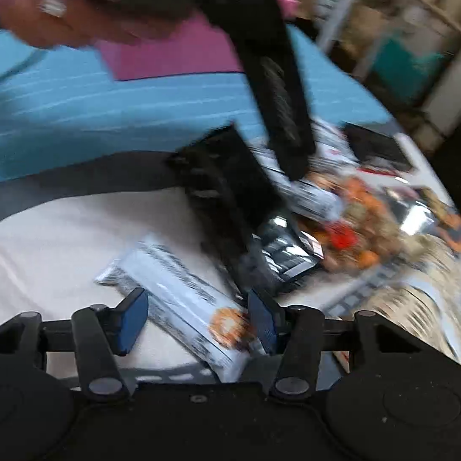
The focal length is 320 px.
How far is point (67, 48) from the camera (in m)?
0.319
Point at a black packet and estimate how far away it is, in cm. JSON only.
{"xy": [253, 232], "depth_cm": 18.7}
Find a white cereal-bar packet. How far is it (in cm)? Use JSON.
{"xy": [206, 321], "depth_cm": 15.6}
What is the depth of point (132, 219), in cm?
21.0
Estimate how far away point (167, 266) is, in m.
0.171
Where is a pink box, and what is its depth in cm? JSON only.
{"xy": [198, 46], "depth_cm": 29.7}
